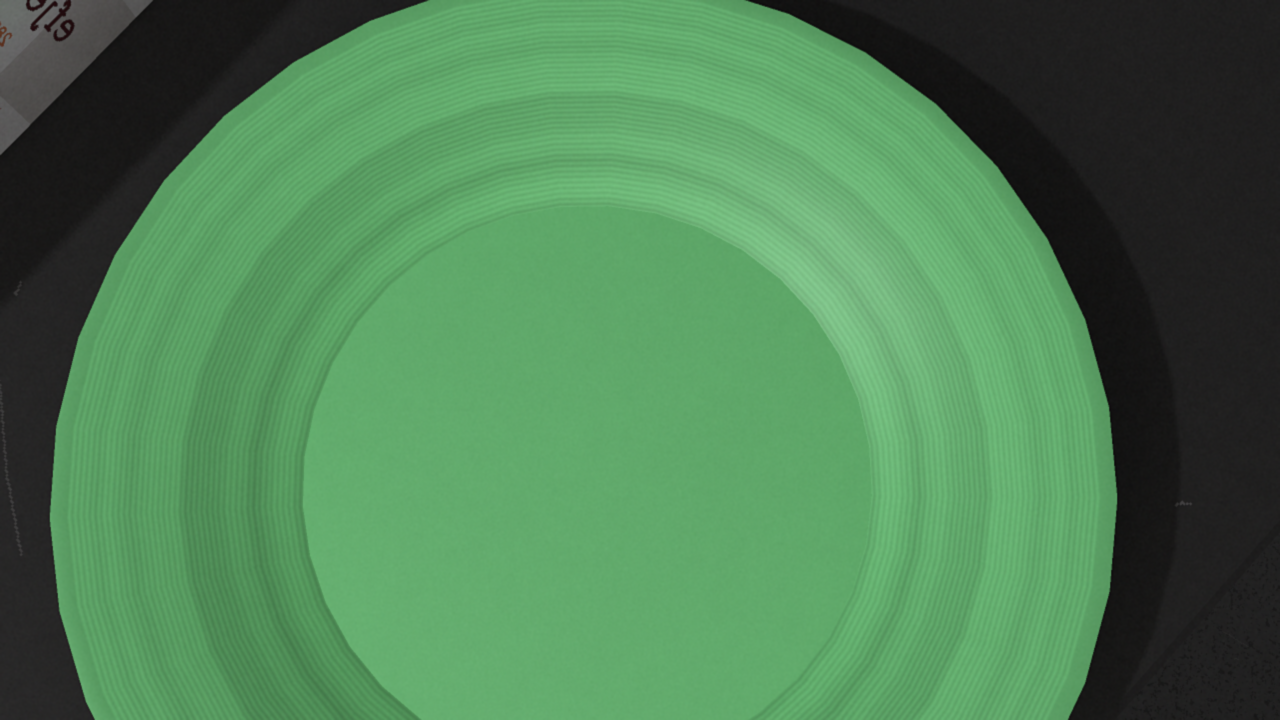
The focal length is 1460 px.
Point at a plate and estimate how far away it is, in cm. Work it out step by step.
Position in the image: (584, 394)
Opposite edges: (73, 359), (1095, 359)
Size in pixels = 1095 − 73 = 1022 px
Real size ≈ 18.9 cm
Depth = focal length × real size ÷ size in pixels = 1460 × 18.9 ÷ 1022 = 27.0 cm
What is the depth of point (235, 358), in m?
0.280
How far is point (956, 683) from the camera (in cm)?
26.4
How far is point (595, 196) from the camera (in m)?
0.294
